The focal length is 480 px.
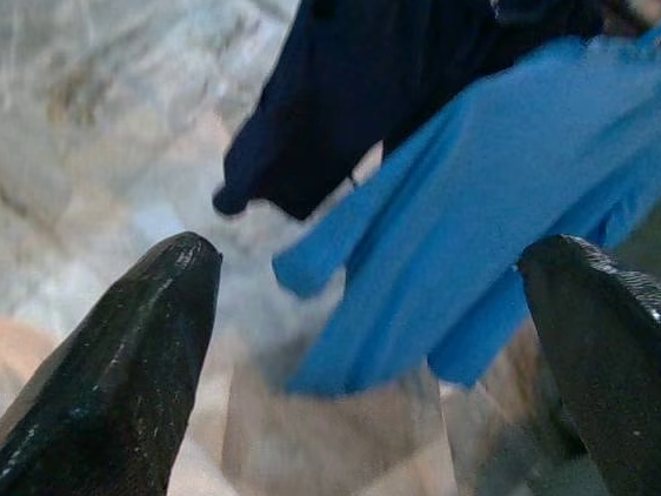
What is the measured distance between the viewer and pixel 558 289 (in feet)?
0.283

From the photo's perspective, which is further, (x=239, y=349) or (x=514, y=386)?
(x=514, y=386)

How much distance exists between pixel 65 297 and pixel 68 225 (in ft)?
0.513

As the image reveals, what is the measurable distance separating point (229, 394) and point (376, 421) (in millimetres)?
297

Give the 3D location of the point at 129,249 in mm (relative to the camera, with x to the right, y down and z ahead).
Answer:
(-405, 4, 964)

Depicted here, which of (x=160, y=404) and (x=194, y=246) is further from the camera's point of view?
(x=194, y=246)

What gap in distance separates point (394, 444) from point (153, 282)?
956mm

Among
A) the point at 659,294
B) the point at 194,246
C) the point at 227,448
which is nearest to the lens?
the point at 659,294

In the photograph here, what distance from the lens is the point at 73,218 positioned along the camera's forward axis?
0.959 m

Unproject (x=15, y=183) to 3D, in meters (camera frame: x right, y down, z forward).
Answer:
(-0.631, -0.129, 0.956)

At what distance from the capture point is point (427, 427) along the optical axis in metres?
0.975

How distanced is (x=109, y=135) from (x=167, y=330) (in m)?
1.150

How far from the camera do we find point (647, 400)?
0.217 feet

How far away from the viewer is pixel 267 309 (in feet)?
3.263

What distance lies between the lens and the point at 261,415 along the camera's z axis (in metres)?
0.888

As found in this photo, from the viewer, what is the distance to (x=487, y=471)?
964 millimetres

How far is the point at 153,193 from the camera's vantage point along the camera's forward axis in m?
1.045

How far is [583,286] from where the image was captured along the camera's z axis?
0.257 feet

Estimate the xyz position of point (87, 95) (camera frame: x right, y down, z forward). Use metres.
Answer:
(-0.572, -0.359, 1.119)

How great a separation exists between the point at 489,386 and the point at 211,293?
1.096 m

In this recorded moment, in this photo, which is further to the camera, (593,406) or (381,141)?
(381,141)

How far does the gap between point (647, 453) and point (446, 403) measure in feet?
3.343

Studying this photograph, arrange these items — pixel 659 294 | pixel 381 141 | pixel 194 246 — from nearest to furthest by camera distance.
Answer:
pixel 659 294 → pixel 194 246 → pixel 381 141
